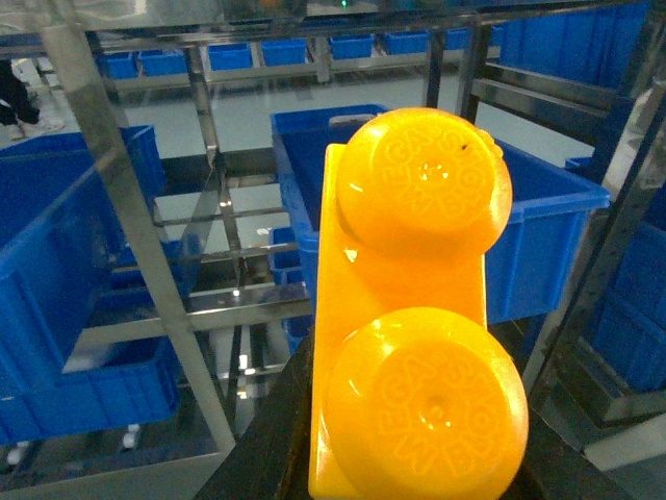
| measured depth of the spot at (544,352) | 84.3 centimetres |
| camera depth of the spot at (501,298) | 51.6 centimetres |
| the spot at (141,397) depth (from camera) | 88.5 centimetres |
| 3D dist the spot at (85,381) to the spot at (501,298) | 81.2 centimetres |
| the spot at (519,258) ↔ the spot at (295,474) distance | 47.8 centimetres |
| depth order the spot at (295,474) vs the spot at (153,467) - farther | The spot at (153,467) |
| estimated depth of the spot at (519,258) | 48.8 centimetres |
